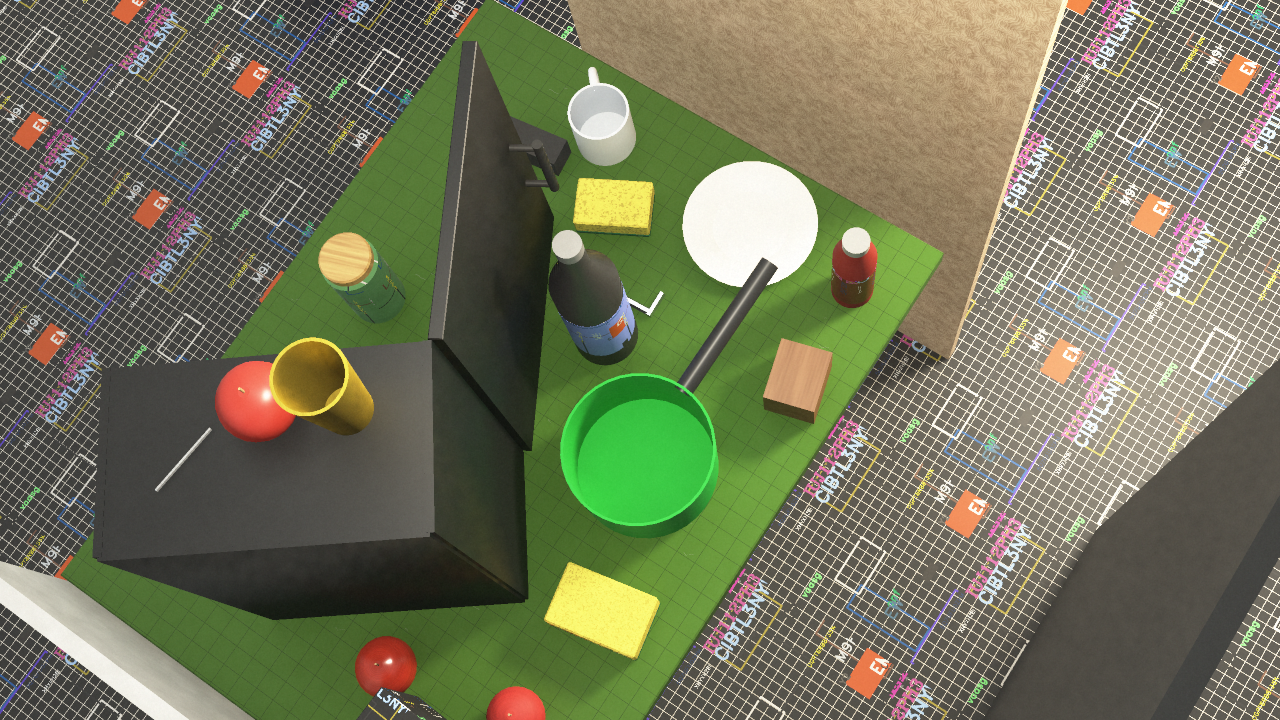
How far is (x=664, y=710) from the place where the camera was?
8.019 ft

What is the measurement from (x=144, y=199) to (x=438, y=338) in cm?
169.6

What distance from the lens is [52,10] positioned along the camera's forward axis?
294.7 centimetres

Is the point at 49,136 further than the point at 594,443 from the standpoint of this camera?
Yes

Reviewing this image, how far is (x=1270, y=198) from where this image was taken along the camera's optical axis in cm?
257.5

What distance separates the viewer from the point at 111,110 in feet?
9.414

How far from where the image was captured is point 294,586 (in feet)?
4.870

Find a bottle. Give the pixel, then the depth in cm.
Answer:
(591, 301), 156.3 cm

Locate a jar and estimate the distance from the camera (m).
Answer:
(361, 277), 1.667 m

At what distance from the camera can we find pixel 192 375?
4.360 feet

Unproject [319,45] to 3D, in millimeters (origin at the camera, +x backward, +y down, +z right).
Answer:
(-2860, -600, -611)

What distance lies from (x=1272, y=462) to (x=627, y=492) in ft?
2.450

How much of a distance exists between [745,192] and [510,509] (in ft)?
1.578

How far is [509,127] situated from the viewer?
1546mm

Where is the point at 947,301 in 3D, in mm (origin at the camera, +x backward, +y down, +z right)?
(-2307, -90, 473)

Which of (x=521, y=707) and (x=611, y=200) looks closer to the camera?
(x=521, y=707)

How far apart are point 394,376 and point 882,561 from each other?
135.5 centimetres

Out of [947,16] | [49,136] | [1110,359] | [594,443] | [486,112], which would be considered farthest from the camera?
[49,136]

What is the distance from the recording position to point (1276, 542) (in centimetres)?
104.1
